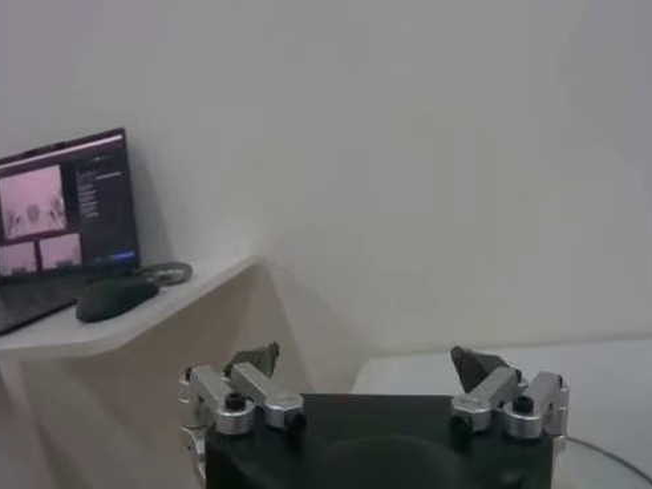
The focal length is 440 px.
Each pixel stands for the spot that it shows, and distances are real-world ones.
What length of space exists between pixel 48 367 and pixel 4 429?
0.591 ft

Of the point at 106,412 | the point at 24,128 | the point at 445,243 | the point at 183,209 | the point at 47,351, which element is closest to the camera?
the point at 47,351

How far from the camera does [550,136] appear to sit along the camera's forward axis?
595 millimetres

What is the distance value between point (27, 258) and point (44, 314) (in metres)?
0.34

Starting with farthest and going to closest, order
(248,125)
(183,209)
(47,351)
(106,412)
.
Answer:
(106,412) > (183,209) > (248,125) > (47,351)

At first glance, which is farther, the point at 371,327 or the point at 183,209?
the point at 183,209

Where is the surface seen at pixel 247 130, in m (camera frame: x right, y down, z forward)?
(-0.130, -0.190, 0.743)

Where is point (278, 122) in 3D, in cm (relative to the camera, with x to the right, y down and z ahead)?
(-7.7, -19.9, 72.3)

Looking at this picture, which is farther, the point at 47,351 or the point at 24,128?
the point at 24,128

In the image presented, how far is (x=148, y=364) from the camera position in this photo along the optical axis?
92.0 cm

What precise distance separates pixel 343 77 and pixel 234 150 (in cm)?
22.4

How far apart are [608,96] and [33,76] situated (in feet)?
3.27

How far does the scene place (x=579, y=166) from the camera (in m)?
0.59

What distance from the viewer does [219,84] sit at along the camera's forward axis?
74.3cm

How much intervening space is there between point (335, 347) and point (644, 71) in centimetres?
61.5

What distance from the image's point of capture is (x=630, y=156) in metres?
0.57

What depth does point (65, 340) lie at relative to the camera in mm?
478

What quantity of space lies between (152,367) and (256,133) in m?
0.53

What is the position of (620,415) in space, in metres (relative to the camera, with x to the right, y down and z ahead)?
(0.325, 0.188, 0.459)

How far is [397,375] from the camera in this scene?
0.67 metres

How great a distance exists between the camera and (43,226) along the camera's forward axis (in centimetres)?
85.3

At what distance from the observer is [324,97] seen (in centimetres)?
68.9

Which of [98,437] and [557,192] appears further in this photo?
[98,437]
